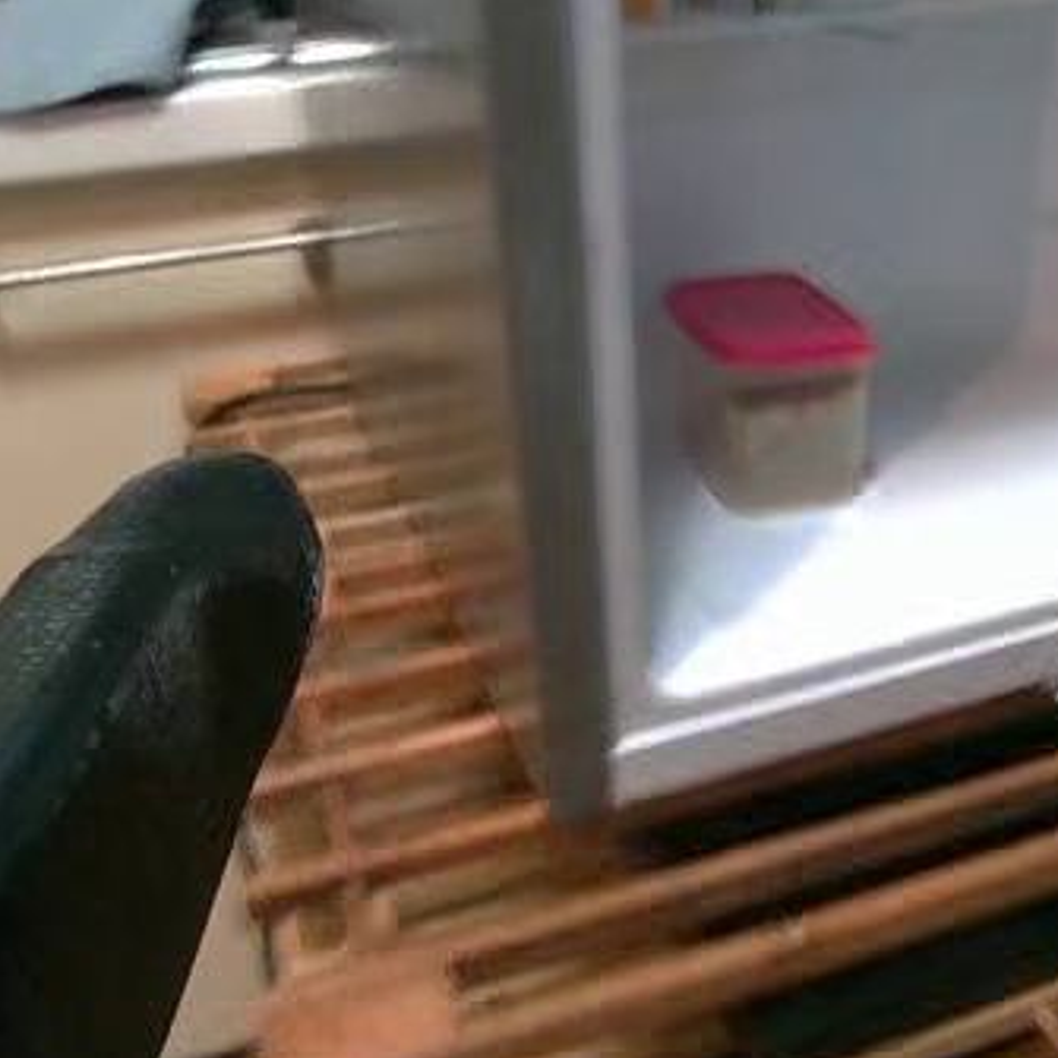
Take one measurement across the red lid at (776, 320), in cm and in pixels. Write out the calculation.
Physical size ≈ 7.2 cm
Opposite edges: (674, 320), (860, 320)
Apparent size = 860 - 674 = 186 px
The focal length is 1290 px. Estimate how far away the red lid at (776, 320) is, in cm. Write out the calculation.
Depth = focal length × physical size / apparent size = 1290 × 7.2 / 186 = 49.9 cm
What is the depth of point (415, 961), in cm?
35.6
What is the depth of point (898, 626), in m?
0.44
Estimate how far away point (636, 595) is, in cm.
38.8
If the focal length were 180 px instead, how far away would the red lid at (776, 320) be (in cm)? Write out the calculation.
Depth = focal length × physical size / apparent size = 180 × 7.2 / 186 = 7.0 cm
